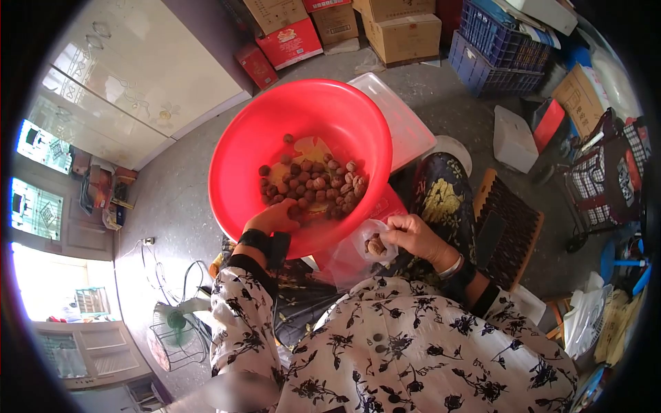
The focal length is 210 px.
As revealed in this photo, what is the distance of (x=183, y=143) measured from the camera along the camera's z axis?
133.8cm

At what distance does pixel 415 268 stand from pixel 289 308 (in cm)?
29.4

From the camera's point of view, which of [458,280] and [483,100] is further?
[483,100]

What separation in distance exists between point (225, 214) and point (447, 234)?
0.527 meters

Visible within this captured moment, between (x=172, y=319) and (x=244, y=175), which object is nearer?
(x=244, y=175)

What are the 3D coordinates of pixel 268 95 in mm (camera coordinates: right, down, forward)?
(-204, -347, 553)

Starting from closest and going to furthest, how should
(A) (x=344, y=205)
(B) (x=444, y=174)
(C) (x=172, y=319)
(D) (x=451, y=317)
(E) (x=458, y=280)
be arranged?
(D) (x=451, y=317), (E) (x=458, y=280), (B) (x=444, y=174), (A) (x=344, y=205), (C) (x=172, y=319)

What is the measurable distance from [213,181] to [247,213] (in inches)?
5.33

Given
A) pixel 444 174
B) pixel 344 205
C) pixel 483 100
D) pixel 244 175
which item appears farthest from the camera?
pixel 483 100

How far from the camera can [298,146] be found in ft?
2.161

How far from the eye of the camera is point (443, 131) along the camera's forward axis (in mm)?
891

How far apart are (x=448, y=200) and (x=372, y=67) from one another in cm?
106.1

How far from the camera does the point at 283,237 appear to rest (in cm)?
39.2

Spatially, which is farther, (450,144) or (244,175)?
(450,144)

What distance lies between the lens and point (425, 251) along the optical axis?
35.0cm

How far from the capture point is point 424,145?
57.1 centimetres

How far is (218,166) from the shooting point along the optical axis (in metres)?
0.534

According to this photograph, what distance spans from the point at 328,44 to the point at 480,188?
4.225 feet

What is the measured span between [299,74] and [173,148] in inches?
47.86

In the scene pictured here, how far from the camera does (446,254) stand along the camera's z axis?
13.48 inches

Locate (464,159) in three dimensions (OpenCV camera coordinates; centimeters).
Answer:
(51.8, -20.6, 72.2)

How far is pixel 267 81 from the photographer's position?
116.4cm

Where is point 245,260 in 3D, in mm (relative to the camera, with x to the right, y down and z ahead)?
(-164, 92, 354)
